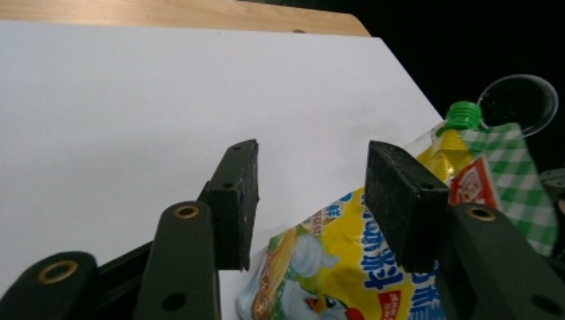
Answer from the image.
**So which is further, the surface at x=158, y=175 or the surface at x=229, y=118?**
Farther: the surface at x=229, y=118

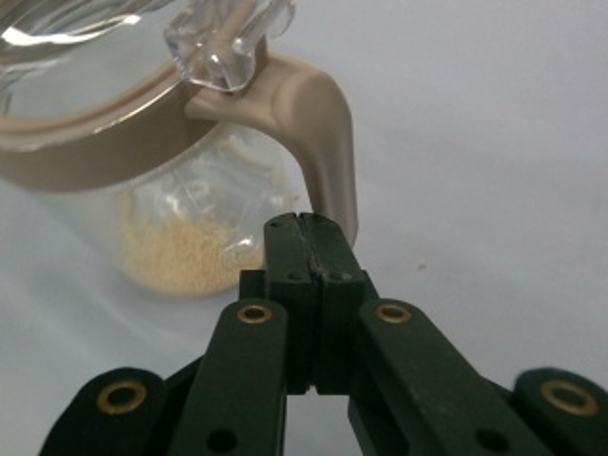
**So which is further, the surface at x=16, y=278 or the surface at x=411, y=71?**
Farther: the surface at x=411, y=71

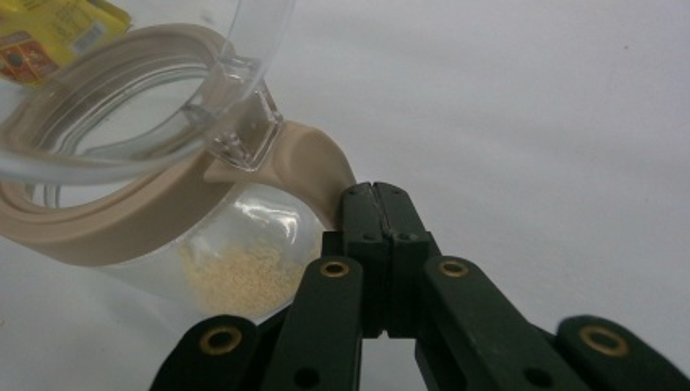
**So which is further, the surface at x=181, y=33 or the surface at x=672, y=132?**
Farther: the surface at x=672, y=132

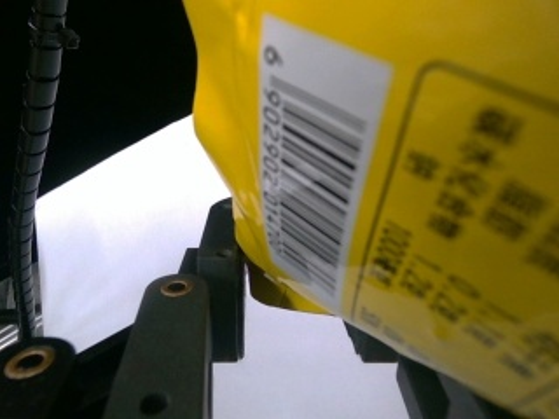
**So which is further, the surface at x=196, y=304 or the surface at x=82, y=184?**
Farther: the surface at x=82, y=184

